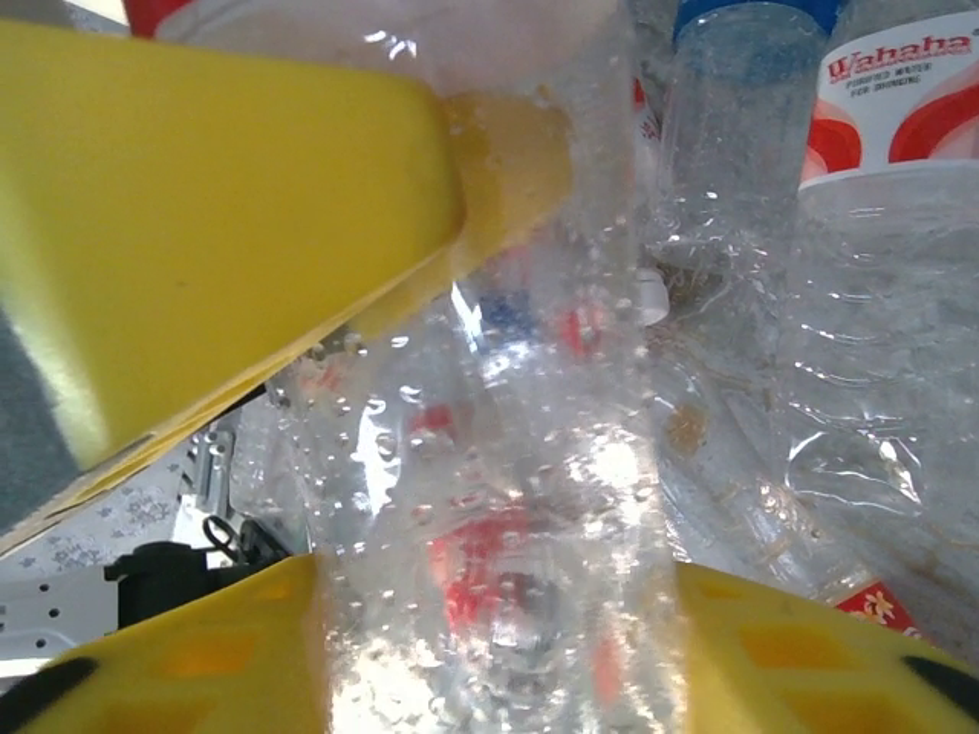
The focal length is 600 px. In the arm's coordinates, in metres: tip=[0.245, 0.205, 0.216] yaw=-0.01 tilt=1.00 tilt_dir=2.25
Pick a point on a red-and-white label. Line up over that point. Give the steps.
Red-and-white label: at (898, 90)
Spot straight below the gripper: (860, 549)
Gap right in the picture ≈ 0.051 m
Gap up in the picture ≈ 0.141 m
Picture right, in the arm's axes = (cos(yaw), sin(yaw)) = (cos(-0.01), sin(-0.01)) = (1.000, -0.010)
Picture up, in the arm's axes = (-sin(yaw), cos(yaw)) = (0.010, 1.000)
Move = gap right * picture right + gap up * picture up = 0.051 * (1.000, -0.010) + 0.141 * (0.010, 1.000) = (0.052, 0.140) m
Target = tip + move = (0.245, 0.205) + (0.052, 0.140) = (0.297, 0.345) m
Distance to move = sqrt(0.052^2 + 0.140^2) = 0.149 m
Lined up already (within 0.02 m)? 0.149 >= 0.02, so no
